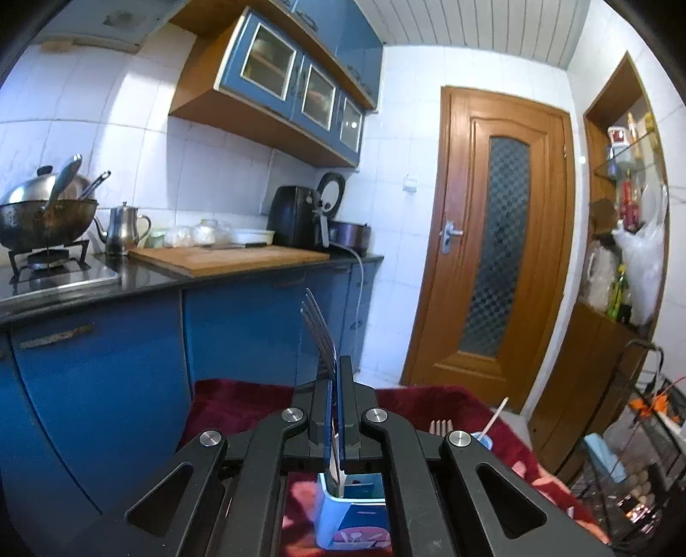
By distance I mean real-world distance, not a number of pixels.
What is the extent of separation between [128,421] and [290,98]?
1.16 m

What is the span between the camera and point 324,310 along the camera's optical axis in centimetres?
108.4

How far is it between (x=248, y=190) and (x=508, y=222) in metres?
1.38

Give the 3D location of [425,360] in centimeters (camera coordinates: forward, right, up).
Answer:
(151.5, 53.7, -40.7)

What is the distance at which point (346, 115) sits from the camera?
1.24 meters

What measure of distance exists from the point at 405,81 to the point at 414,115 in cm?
29.8

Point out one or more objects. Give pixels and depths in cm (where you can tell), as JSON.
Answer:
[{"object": "utensil box", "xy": [352, 514], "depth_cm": 16.0}, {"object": "metal fork", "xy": [317, 330]}]

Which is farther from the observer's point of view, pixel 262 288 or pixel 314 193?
pixel 314 193

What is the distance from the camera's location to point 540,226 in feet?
3.67

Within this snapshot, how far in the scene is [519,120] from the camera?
1.02m

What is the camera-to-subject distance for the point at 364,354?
5.634ft

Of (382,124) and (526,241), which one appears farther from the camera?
(382,124)

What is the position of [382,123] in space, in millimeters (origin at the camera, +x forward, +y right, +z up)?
(1409, 287, 1073)

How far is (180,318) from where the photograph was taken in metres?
0.48

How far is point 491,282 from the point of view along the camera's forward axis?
4.272ft

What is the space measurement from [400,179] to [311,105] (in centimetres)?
70.5

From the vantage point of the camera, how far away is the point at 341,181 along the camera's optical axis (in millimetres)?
1494

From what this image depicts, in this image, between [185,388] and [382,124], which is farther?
[382,124]
